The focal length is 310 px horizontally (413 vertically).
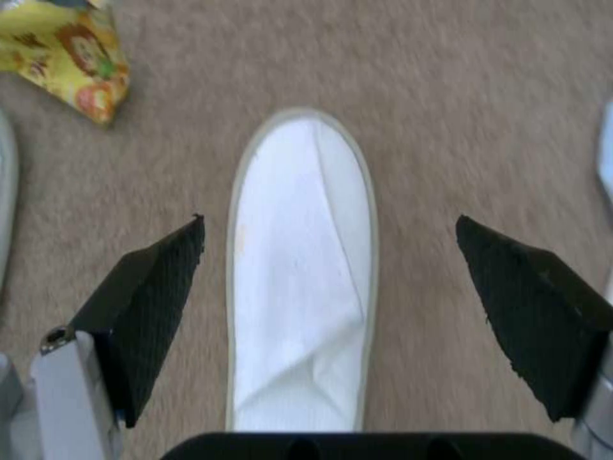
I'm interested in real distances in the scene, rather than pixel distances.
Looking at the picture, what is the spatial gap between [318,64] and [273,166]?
0.310 ft

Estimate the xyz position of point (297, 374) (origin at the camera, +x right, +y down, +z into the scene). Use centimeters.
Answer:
(-0.5, 6.2, 17.7)

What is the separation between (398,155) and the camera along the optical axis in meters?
0.235

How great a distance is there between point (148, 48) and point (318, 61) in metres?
0.135

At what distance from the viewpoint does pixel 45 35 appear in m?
0.208

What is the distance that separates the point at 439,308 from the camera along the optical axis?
0.215 m

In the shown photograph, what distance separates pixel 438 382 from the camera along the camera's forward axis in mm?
205

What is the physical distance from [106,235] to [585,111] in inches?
14.92

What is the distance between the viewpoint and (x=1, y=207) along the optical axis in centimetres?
21.1

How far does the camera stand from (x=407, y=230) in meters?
0.224

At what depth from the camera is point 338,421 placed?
183 millimetres

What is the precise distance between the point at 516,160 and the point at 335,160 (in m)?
0.152

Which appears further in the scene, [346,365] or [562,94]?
[562,94]

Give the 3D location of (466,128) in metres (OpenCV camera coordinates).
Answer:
(0.127, -0.061, 0.243)

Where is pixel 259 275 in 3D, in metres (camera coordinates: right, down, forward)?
(-0.028, 0.020, 0.180)

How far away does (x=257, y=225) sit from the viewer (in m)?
0.186

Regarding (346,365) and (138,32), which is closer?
(346,365)

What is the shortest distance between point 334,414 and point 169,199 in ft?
0.511

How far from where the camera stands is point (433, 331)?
21.2 cm

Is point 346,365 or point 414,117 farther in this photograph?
point 414,117

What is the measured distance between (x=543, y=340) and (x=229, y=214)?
0.602ft
